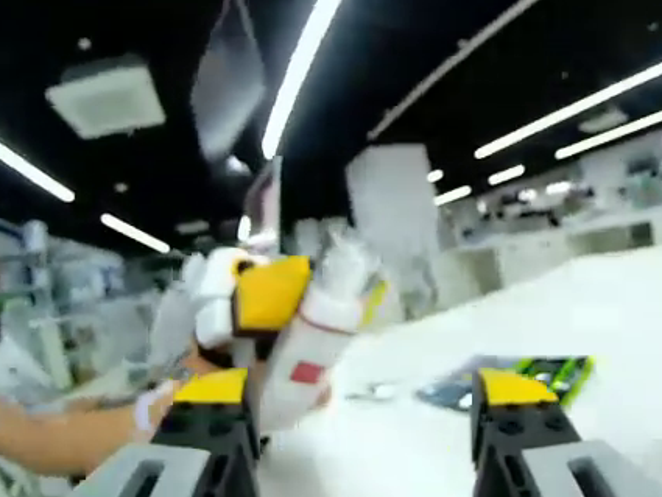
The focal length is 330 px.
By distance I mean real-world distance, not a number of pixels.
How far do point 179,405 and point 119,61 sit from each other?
111.97 inches

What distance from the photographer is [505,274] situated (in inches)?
106.52

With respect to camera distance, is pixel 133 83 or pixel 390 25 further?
pixel 390 25

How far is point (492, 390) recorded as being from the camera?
83 mm

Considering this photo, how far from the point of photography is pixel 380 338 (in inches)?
22.99

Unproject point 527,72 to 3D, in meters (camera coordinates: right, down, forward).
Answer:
(2.272, -2.082, 2.996)

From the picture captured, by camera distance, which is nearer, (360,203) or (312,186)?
(360,203)

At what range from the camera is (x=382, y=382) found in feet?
1.233

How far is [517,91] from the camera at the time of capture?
3.392 meters

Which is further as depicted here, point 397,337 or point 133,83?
point 133,83

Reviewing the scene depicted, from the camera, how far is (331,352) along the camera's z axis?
15.2 centimetres

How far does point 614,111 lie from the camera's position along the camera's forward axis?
3.163 m

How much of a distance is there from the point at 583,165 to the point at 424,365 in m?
5.166

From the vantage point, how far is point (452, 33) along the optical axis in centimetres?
249.1

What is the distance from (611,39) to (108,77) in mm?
4793

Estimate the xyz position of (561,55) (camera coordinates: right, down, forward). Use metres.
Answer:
(2.509, -2.150, 2.542)

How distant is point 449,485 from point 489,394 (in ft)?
0.442

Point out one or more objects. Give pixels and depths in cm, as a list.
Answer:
- white table (387, 496): 16.6 cm
